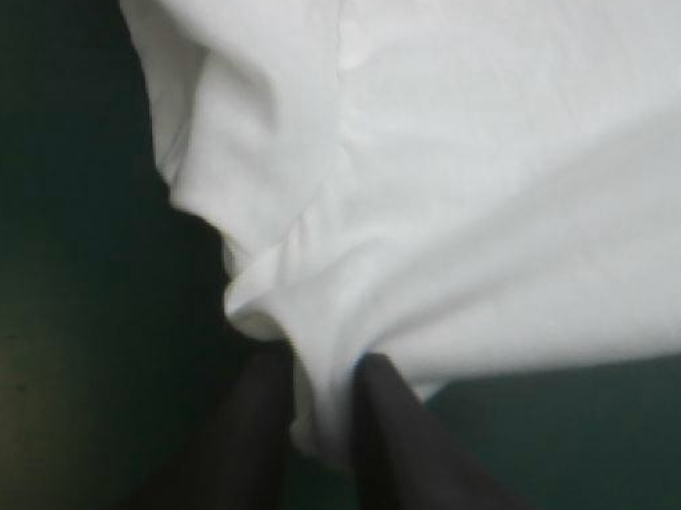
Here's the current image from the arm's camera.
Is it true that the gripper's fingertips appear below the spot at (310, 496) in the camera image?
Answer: No
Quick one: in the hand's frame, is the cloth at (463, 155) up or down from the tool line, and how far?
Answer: Up 34 mm
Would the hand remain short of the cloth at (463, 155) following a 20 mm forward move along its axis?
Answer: Yes
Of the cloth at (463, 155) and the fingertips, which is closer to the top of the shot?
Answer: The cloth at (463, 155)
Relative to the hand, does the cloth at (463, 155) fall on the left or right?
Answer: Right
